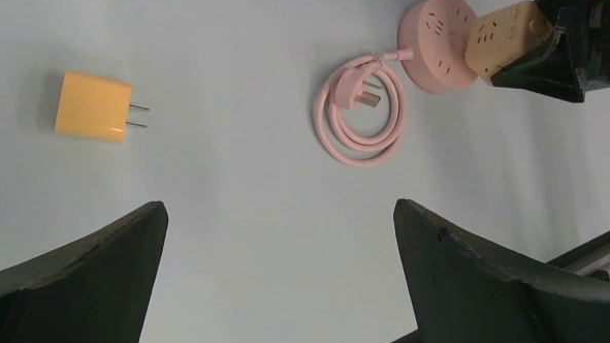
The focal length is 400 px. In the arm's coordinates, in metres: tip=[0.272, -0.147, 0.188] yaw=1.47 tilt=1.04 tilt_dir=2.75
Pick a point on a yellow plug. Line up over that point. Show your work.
Yellow plug: at (505, 34)
Spot straight below the gripper: (178, 205)
Gap right in the image ~ 0.283 m
Gap up in the image ~ 0.156 m
Image right, in the arm's axes = (cos(yaw), sin(yaw)) = (cos(1.47), sin(1.47)) = (0.101, 0.995)
Image up, in the arm's axes = (-sin(yaw), cos(yaw)) = (-0.995, 0.101)
Move = gap right * image right + gap up * image up = 0.283 * (0.101, 0.995) + 0.156 * (-0.995, 0.101) = (-0.127, 0.297) m
Target = tip + move = (0.272, -0.147) + (-0.127, 0.297) = (0.145, 0.150) m
Length of the move = sqrt((-0.127)**2 + 0.297**2) = 0.323 m
Lined up before moving (within 0.02 m)? 0.323 >= 0.02, so no
